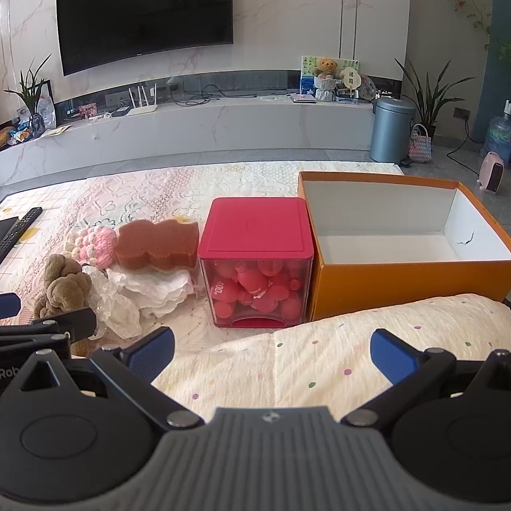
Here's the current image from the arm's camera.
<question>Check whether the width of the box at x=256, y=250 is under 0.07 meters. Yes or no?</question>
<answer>No</answer>
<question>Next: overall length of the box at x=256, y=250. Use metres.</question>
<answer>0.15 meters</answer>
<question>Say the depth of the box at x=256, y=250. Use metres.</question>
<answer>0.30 meters</answer>
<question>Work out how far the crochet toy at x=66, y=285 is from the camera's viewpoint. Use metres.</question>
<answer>0.27 meters</answer>
